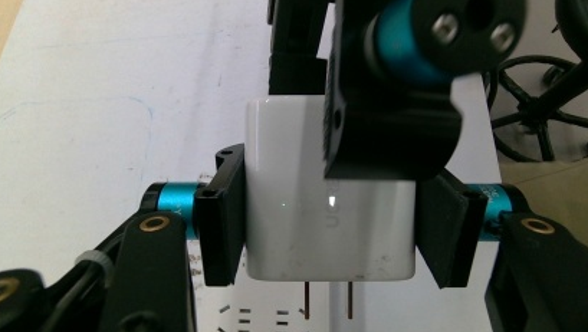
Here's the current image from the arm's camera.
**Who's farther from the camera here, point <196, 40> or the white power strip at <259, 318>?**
Point <196, 40>

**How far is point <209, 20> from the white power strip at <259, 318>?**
About 28.9 centimeters

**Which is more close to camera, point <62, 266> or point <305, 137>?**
Point <305, 137>

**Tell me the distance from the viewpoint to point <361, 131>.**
About 7.4 centimeters

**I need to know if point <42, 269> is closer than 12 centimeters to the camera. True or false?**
False

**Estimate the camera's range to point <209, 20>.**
About 32.8 centimeters

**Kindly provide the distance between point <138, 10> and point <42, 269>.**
About 27.5 centimeters

